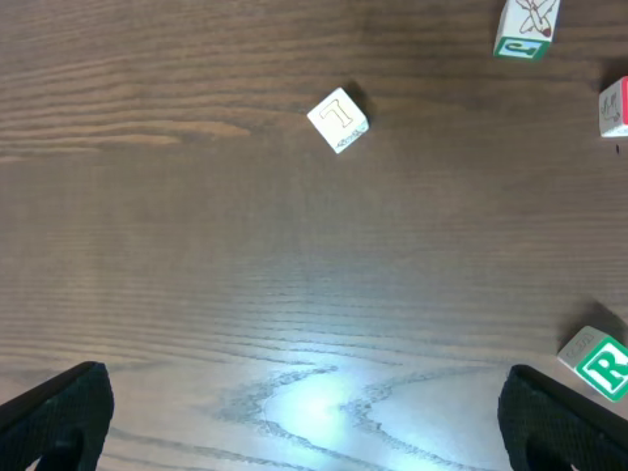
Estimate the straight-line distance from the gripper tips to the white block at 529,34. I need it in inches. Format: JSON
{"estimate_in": 10.7}
